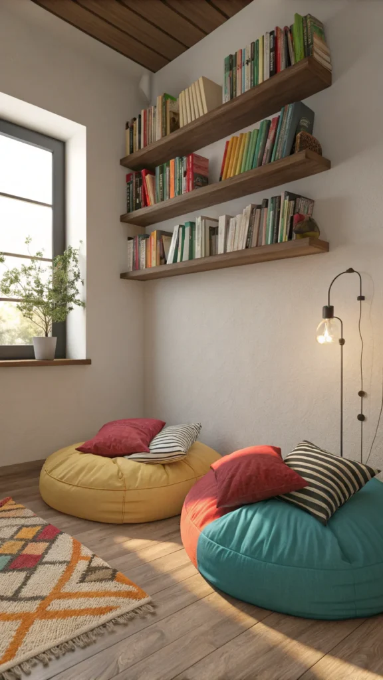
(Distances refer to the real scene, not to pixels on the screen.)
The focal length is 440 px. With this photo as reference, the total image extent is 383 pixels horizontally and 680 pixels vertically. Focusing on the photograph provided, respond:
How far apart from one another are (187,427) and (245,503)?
3.22 feet

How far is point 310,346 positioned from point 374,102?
1318 millimetres

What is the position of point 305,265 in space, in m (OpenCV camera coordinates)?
(0.66, -0.43, 2.57)

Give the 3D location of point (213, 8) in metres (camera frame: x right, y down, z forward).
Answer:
(0.15, -2.26, 3.03)

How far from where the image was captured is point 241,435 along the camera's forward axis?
9.68 ft

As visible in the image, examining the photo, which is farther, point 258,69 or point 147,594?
point 258,69

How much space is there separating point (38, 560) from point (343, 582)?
1.21 meters

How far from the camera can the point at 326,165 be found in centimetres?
244

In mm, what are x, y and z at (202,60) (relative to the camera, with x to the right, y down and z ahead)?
(81, -2072, 3297)

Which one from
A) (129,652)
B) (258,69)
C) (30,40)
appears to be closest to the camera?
(129,652)

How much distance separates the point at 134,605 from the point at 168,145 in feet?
9.32

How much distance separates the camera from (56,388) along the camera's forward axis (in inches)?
130

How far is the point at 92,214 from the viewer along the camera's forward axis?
3455 millimetres

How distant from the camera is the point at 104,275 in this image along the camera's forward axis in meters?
3.52

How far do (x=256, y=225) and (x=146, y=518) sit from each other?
174 centimetres

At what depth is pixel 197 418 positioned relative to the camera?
129 inches

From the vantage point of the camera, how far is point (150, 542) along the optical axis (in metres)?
2.08

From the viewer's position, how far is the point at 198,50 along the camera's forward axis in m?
3.33

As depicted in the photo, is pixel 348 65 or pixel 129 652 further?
pixel 348 65

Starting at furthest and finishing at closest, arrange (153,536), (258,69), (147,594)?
(258,69), (153,536), (147,594)

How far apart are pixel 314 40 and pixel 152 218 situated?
163 centimetres

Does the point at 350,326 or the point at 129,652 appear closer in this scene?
the point at 129,652

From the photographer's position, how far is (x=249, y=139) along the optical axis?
2686 mm
